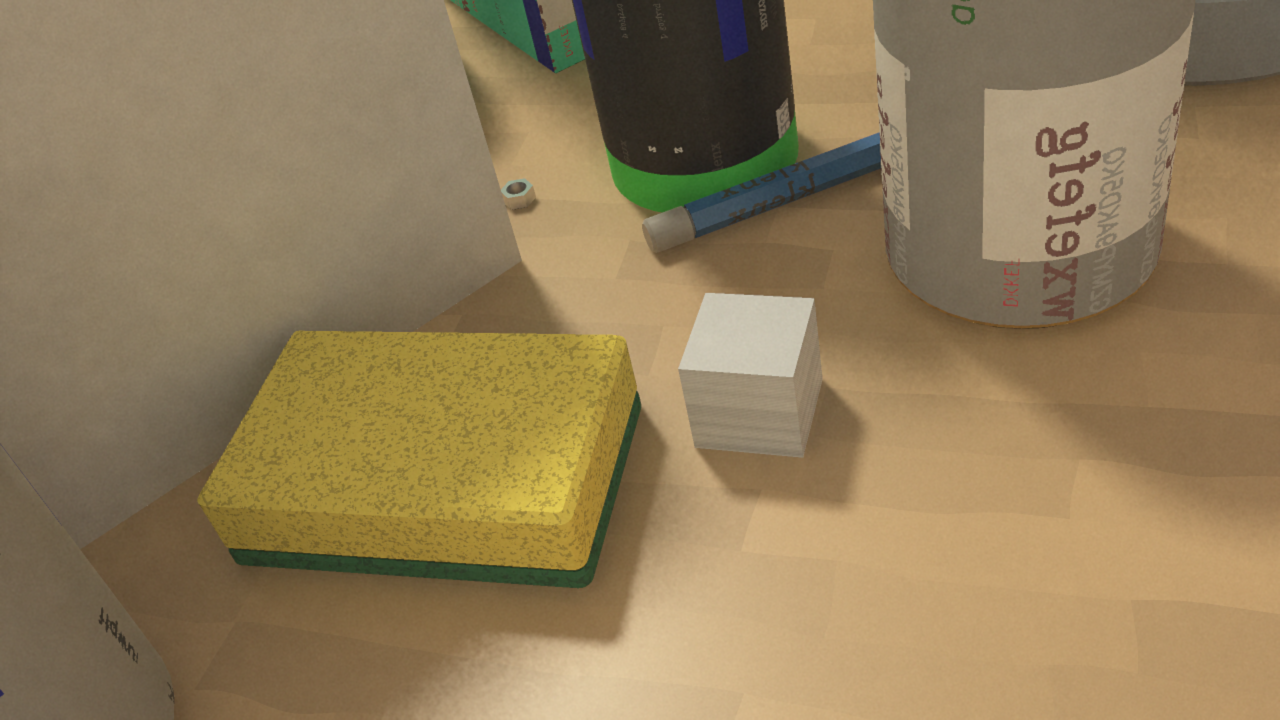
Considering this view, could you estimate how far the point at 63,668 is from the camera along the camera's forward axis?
246 millimetres

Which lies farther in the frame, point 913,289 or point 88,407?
point 913,289

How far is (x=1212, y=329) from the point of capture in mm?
324

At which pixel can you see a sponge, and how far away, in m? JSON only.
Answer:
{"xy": [431, 456], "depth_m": 0.301}

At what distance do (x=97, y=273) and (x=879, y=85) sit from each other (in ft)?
0.648

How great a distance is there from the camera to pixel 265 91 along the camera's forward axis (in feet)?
1.028

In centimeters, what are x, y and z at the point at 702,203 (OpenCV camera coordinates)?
(1.9, -4.7, 38.3)

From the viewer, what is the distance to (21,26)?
0.270 meters

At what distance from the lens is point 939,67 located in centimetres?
28.9

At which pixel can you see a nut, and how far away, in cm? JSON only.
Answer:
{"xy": [518, 194], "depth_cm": 41.3}

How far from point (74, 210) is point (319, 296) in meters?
0.072

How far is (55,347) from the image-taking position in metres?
0.307

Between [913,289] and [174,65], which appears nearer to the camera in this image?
[174,65]

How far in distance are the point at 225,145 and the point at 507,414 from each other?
96 mm

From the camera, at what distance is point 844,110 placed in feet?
1.394

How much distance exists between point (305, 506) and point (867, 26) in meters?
0.278

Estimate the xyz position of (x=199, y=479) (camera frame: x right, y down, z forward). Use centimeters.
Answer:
(-12.1, 3.3, 34.8)

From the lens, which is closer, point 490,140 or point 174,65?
point 174,65

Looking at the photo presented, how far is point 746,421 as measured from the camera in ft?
1.024
